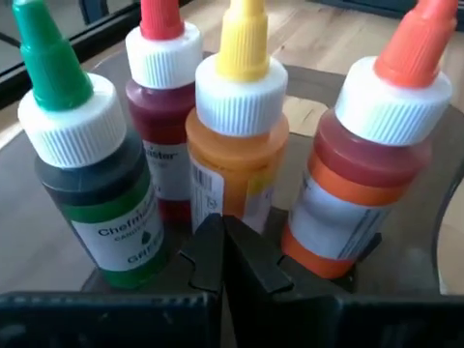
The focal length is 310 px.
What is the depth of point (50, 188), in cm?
9.1
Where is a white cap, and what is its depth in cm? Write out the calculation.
Position in the image: (75, 135)
Endpoints: (29, 137), (121, 109)
Apparent span = √((121 - 29)² + (137 - 109)²) = 96 px
True span ≈ 2.6 cm
Depth = focal length · true span / apparent span = 310 · 2.6 / 96 = 8.4 cm
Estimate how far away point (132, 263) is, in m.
0.12
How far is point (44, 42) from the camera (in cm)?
7.3
